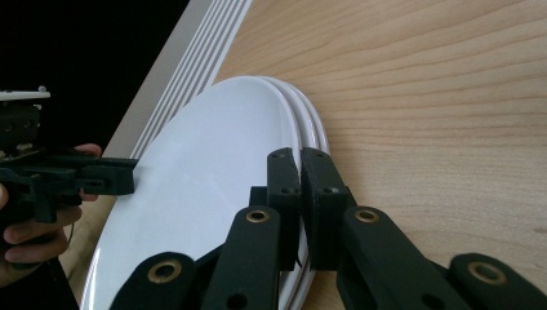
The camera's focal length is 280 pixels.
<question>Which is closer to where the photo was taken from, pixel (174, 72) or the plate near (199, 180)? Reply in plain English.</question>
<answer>That would be the plate near (199, 180).</answer>
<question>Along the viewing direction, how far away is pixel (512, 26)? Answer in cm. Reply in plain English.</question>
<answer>Its depth is about 11 cm.</answer>
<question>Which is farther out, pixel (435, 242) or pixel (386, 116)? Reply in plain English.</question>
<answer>It's pixel (386, 116).</answer>
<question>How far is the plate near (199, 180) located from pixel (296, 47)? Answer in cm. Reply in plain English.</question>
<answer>About 13 cm apart.</answer>
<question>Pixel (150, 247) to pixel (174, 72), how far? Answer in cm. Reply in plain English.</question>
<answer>Just about 30 cm.</answer>
